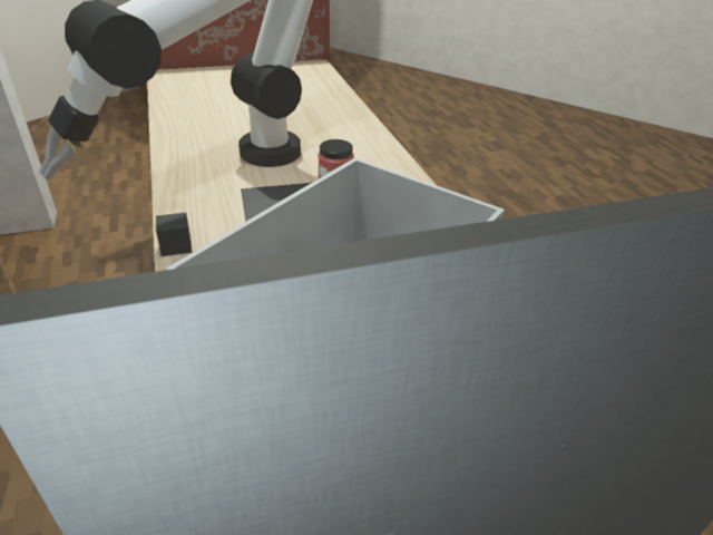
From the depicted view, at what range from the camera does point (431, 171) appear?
2.564m

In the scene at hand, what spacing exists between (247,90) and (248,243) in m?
0.534

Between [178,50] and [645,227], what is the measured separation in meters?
1.732

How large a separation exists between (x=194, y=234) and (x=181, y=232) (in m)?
0.075

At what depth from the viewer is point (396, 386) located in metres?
0.302

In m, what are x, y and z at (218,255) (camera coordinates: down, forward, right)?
(-0.015, 0.698, -0.176)

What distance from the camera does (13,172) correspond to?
191.5 centimetres

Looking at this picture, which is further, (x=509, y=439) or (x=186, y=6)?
(x=186, y=6)

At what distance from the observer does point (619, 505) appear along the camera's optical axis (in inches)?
20.29

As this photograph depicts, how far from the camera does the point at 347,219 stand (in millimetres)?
930

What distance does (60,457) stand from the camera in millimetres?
256

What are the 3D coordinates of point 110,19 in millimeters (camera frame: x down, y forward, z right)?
(-364, 802, -361)

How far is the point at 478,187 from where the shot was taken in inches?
96.38

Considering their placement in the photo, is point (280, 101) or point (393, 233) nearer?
point (393, 233)

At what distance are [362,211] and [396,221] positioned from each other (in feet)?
0.220

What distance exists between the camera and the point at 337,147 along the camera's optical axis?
1072mm

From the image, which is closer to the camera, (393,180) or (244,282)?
(244,282)
